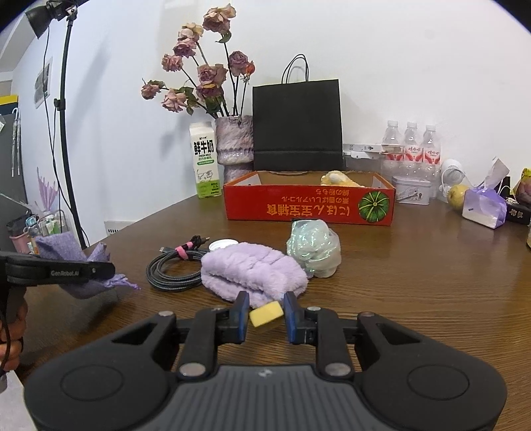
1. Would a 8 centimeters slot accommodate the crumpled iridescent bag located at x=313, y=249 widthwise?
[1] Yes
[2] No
[1]
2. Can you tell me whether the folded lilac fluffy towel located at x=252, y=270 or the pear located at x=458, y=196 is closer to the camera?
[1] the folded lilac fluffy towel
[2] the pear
[1]
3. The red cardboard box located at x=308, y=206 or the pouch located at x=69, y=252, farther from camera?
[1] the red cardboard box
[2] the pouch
[1]
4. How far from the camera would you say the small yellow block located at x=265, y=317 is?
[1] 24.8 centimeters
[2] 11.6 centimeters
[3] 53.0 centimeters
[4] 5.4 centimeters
[2]
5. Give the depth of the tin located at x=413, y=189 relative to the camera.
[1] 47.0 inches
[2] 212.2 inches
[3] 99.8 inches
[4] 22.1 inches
[4]
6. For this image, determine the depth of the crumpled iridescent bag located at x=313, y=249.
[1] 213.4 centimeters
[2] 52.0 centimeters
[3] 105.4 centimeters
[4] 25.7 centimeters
[4]
